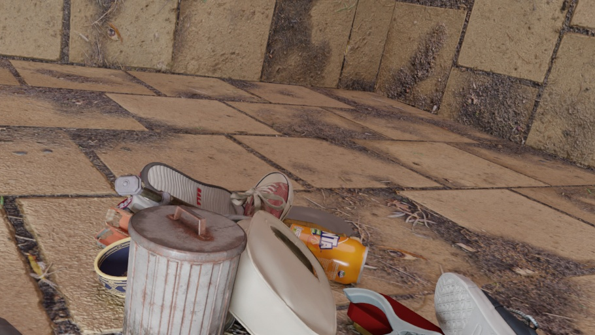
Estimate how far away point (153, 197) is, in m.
0.777
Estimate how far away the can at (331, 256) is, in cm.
104.3
